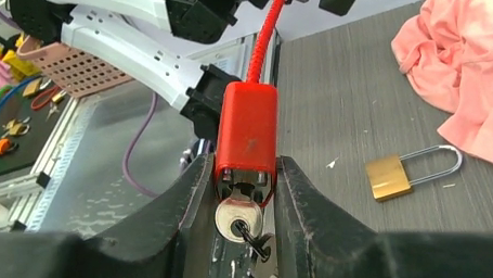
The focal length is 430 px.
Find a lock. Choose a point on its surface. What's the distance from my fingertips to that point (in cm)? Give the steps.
Where the fingertips would meet: at (244, 162), depth ≈ 14.9 cm
Lock: at (390, 182), depth ≈ 52.2 cm
Ahead = object depth - fingertip depth = 52.2 - 14.9 = 37.3 cm
Right of the fingertips ≈ 17.4 cm
Down from the fingertips ≈ 7.0 cm
Distance = √(ahead² + right² + down²) = √(37.3² + 17.4² + 7.0²) = 41.7 cm
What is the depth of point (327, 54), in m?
0.77
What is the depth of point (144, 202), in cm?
72.0
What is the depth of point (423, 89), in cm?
60.3
